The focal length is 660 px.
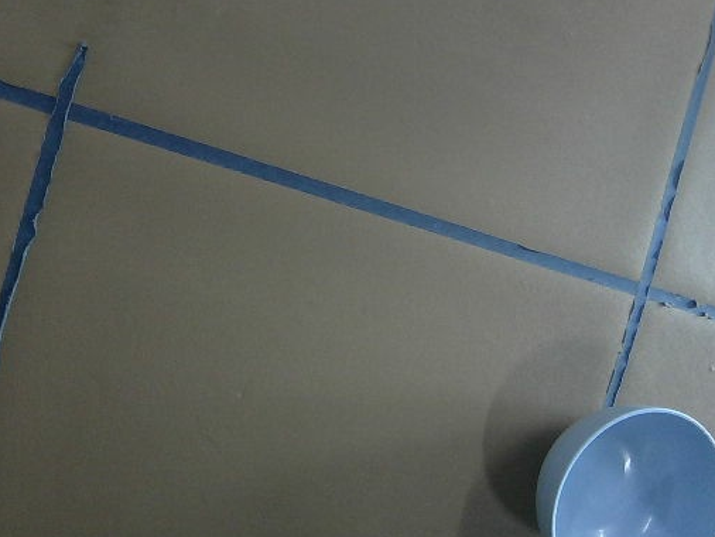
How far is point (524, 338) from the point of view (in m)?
0.453

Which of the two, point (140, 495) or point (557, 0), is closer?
point (140, 495)

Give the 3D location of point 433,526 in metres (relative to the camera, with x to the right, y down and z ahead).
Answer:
(0.051, 0.174, 0.445)

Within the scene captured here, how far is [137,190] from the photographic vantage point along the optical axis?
14.95 inches

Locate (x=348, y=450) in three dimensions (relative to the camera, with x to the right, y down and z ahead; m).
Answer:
(-0.006, 0.117, 0.425)

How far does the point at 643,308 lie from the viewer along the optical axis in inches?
18.80

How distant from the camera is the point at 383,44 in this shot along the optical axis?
410 millimetres

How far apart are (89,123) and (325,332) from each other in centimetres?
18.5

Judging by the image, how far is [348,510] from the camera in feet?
1.406

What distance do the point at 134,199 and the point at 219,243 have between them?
0.178 feet

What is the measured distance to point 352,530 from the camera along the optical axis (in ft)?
1.412

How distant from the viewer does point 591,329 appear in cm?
46.7

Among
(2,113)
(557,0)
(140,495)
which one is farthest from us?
(557,0)

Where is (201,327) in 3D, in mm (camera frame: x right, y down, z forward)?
(-94, 35, 396)

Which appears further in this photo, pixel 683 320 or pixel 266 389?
pixel 683 320

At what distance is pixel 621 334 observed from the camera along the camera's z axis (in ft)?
1.555

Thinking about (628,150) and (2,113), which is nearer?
(2,113)

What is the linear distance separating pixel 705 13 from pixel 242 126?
13.51 inches

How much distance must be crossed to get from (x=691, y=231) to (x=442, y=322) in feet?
0.671

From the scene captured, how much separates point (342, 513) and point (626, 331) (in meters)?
0.238

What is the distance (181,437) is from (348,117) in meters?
0.220

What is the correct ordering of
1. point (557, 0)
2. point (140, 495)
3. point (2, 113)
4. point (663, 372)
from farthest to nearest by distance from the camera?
point (663, 372), point (557, 0), point (140, 495), point (2, 113)

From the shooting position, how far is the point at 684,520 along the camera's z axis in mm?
450
